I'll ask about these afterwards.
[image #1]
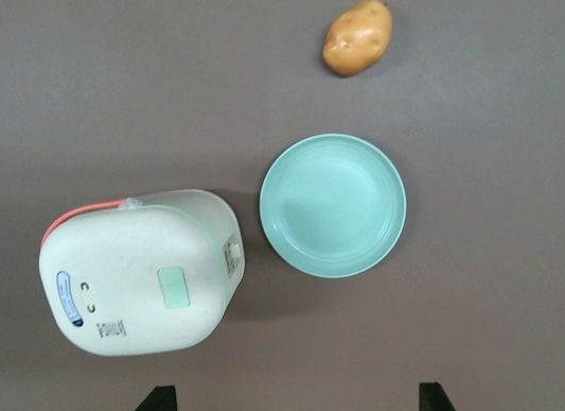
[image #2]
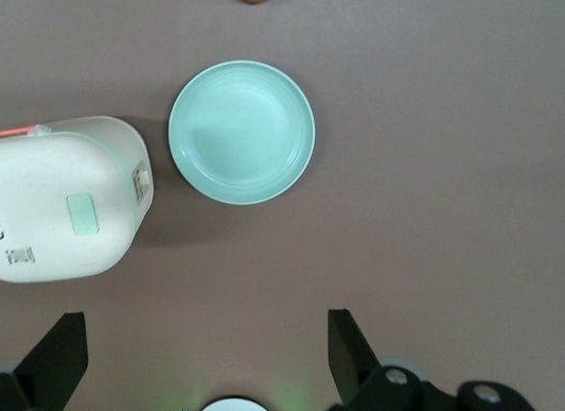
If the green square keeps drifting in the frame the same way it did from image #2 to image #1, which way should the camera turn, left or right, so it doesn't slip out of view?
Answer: right
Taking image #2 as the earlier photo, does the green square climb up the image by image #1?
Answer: no
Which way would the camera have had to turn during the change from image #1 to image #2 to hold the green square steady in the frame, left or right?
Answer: left
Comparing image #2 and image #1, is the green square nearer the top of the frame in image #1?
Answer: no
